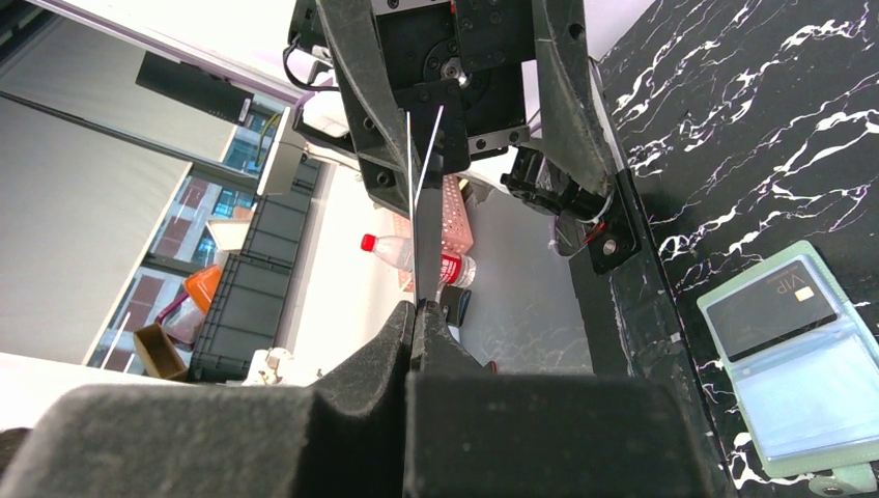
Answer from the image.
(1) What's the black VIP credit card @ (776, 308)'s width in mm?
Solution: 52 mm
